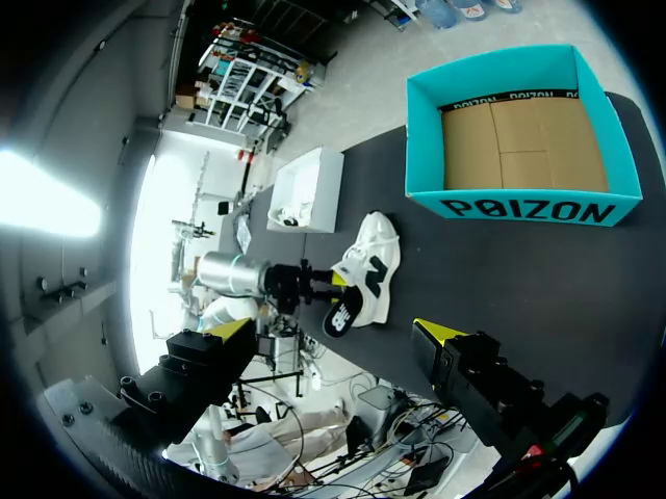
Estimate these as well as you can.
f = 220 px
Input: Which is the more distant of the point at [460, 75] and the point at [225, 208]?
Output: The point at [225, 208].
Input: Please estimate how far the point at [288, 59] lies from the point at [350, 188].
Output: Approximately 319 centimeters.
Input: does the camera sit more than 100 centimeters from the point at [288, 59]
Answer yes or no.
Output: Yes.
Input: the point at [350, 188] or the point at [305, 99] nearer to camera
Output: The point at [350, 188].
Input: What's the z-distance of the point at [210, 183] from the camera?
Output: Approximately 439 centimeters.
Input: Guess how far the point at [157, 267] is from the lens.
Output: Approximately 352 centimeters.
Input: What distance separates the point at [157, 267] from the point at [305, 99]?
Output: Approximately 440 centimeters.
